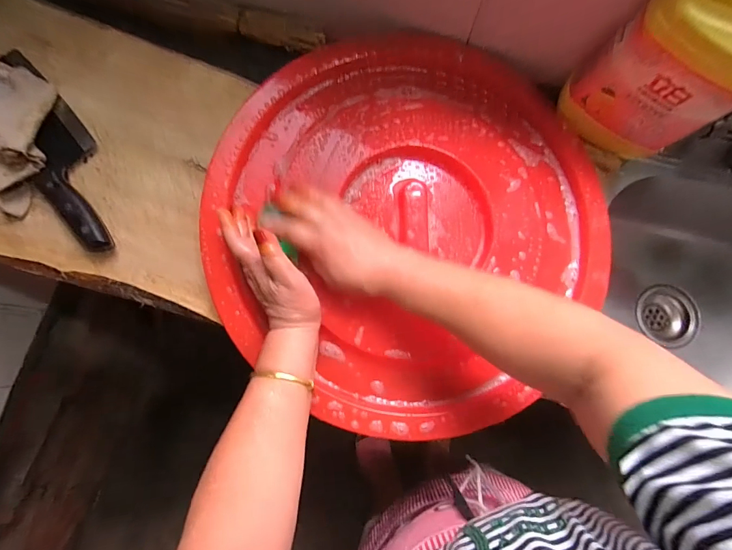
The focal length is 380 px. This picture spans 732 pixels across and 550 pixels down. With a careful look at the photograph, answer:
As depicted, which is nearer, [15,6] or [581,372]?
[581,372]

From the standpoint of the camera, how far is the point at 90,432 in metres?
1.161

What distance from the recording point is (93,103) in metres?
0.477

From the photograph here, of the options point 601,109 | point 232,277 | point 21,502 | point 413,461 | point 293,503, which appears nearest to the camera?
point 293,503

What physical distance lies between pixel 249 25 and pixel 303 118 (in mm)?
174

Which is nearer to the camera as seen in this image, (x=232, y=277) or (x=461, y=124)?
(x=232, y=277)

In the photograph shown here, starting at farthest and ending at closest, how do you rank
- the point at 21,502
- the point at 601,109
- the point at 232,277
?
the point at 21,502, the point at 601,109, the point at 232,277

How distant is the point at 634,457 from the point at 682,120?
40.9 centimetres

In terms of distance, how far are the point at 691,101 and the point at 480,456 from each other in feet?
4.632

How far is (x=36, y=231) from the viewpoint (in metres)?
0.448

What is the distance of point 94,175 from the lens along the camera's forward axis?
463 millimetres

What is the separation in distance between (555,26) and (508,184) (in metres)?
0.246

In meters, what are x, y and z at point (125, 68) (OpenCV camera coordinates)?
(-0.311, -0.266, 0.486)

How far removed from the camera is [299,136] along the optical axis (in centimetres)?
46.8

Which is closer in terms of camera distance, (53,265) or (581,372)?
(581,372)

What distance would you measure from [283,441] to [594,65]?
53.3 cm

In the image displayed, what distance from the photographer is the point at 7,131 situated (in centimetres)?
43.2

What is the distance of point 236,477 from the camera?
0.911 ft

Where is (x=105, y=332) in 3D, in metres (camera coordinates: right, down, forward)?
(-0.763, 0.167, 1.103)

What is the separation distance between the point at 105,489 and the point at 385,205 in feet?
4.555

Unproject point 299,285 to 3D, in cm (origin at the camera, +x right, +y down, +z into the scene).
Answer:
(-6.3, 1.0, 36.0)

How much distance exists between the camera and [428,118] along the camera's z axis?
1.571 feet

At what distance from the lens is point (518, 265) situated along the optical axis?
462mm
